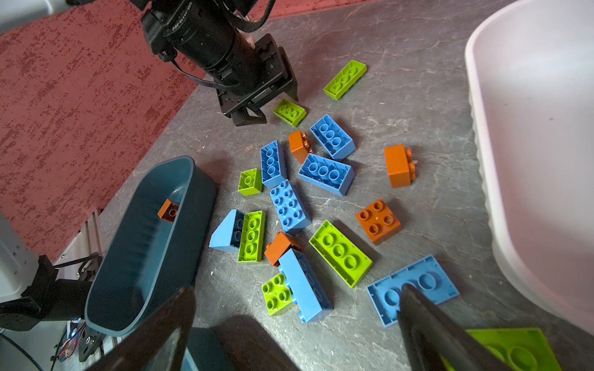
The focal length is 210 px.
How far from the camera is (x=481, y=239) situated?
0.18 m

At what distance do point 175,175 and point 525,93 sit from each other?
1.665ft

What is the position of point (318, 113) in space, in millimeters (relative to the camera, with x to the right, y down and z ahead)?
(42, -103, 342)

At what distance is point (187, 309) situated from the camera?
9.0cm

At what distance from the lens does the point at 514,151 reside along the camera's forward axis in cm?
19.0

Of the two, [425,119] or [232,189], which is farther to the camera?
[232,189]

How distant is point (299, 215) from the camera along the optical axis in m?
0.25

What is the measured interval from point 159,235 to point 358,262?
0.38 m

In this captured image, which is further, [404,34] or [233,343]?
[404,34]

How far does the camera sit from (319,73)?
38.5 centimetres

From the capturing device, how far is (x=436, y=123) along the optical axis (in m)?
0.24

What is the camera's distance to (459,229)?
0.19 metres

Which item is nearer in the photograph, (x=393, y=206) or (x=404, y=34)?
(x=393, y=206)

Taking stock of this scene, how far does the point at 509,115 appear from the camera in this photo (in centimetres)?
20.4

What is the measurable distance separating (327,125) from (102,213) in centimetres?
67.4

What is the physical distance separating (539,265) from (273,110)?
0.38m

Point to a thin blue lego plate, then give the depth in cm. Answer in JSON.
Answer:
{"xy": [430, 279], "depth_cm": 17.6}

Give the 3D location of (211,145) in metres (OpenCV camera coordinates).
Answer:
(-0.181, -0.071, 0.460)
